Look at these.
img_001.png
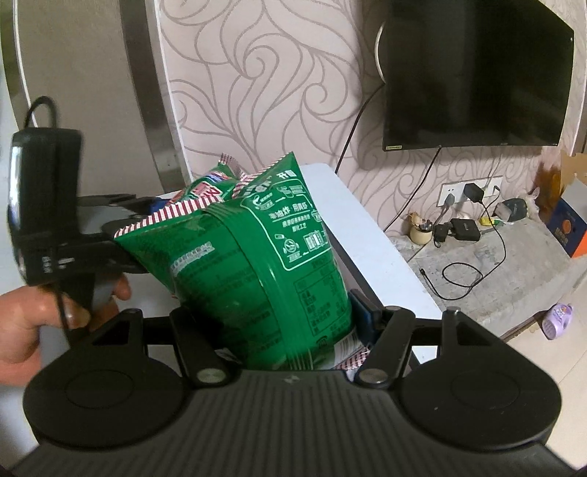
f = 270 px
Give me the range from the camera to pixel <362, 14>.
435 millimeters, roughly.
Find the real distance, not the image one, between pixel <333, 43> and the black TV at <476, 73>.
Estimated: 366 millimeters.
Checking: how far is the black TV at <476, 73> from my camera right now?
470 millimeters.
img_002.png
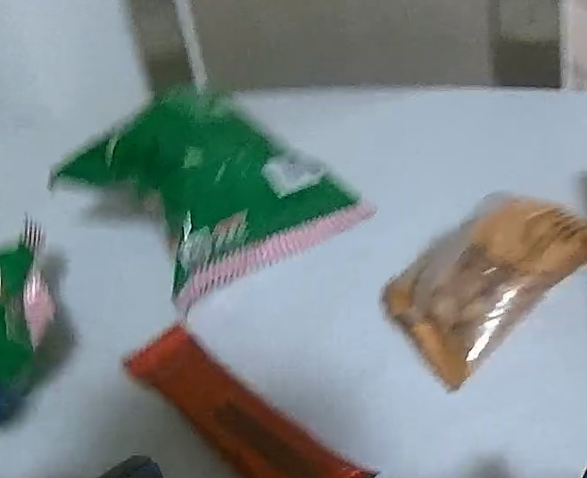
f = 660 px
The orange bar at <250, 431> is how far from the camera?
Roughly 213 millimeters.
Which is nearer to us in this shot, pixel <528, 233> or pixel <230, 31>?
That would be pixel <528, 233>.
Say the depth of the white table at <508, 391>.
About 217 millimeters.
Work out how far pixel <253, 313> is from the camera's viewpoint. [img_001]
Its depth is about 85 millimeters.
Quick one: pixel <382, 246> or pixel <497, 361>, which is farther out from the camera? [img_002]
The farther one is pixel <382, 246>.
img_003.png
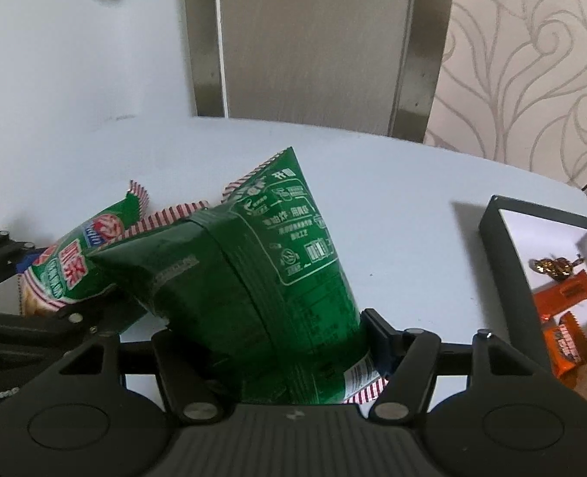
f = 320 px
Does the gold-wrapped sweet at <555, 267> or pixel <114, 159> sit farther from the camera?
Pixel <114, 159>, I'd say.
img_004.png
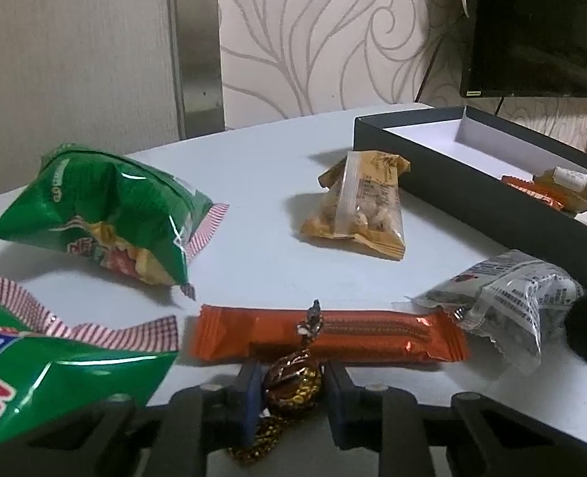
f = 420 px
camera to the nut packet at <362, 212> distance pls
245 millimeters from the camera.
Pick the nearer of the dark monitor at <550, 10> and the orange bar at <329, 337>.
Pretty sure it's the orange bar.
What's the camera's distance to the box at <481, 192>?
Approximately 258 millimeters.
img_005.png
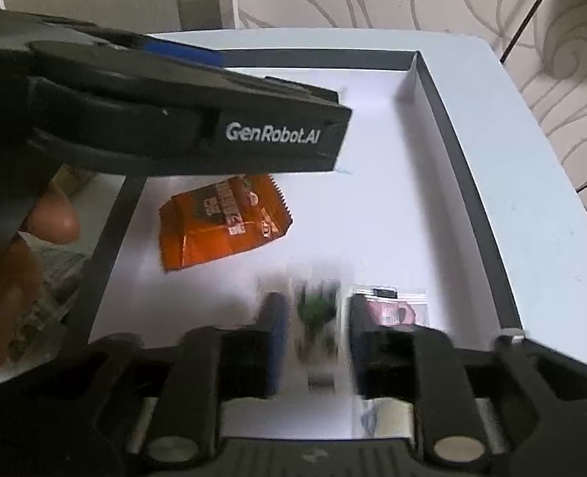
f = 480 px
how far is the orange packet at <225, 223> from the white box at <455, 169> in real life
Roughly 118 millimeters in a straight line.
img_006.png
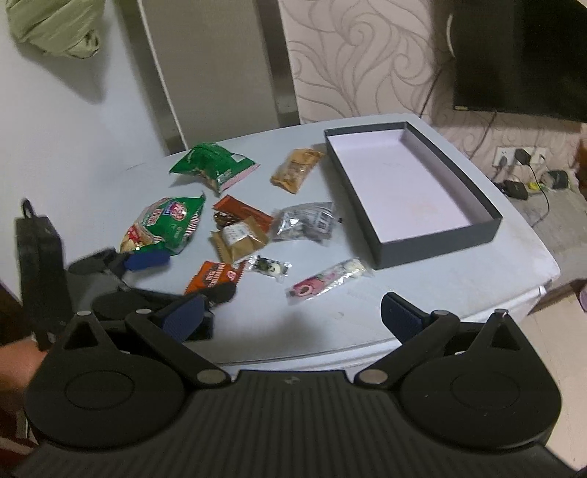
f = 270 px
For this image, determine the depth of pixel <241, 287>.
It's 308 millimeters away.
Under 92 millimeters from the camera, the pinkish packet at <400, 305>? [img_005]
Nope
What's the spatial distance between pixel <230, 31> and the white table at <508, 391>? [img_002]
Around 441 millimeters, point to point.
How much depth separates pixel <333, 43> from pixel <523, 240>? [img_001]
Estimated 280 millimeters.
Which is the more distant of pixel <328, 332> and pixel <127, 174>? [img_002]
I'd go with pixel <127, 174>.
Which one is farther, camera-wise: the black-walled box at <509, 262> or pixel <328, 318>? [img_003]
The black-walled box at <509, 262> is the farther one.
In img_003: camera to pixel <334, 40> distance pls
Estimated at 380 millimeters.
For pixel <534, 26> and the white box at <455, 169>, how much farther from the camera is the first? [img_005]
It's 275 millimeters deeper.
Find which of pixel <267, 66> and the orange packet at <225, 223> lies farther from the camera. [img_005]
My answer is pixel <267, 66>.
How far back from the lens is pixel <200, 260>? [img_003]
About 85 millimeters from the camera.
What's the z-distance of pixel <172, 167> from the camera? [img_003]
About 321 millimeters from the camera.
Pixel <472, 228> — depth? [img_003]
That's 268 millimeters.
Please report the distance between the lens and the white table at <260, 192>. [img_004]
That's 309 millimeters.
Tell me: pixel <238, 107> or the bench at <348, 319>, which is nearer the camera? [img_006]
The closer one is the bench at <348, 319>.
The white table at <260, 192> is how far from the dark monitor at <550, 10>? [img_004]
Best guess: 823 millimeters.
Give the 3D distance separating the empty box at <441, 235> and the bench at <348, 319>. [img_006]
Best guess: 135 millimeters.
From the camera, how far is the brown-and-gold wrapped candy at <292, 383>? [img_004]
146 millimeters.
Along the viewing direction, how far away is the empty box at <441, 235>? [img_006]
Depth: 270 millimeters.
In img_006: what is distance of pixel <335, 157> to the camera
Somewhere near 407 millimeters.
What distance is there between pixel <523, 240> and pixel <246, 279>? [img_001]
It comes to 1098 millimeters.
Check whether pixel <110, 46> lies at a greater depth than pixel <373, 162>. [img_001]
Nope
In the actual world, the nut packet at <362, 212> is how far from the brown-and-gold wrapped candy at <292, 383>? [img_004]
About 127 millimeters apart.
